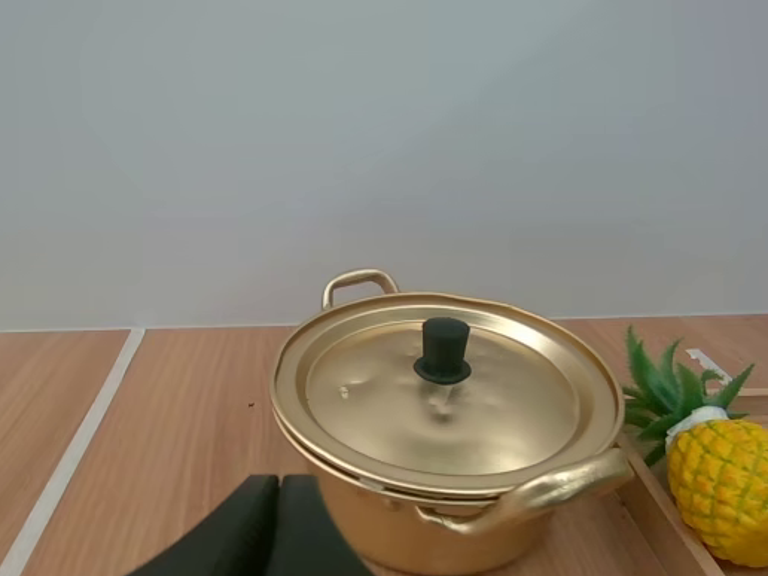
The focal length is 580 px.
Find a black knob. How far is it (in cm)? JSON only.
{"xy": [444, 365], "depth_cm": 27.7}
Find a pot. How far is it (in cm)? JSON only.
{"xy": [447, 417], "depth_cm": 25.9}
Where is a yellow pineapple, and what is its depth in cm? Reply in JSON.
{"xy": [738, 480], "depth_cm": 24.4}
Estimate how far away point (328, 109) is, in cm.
41.0
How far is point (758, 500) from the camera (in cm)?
23.7
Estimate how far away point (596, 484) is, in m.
0.202
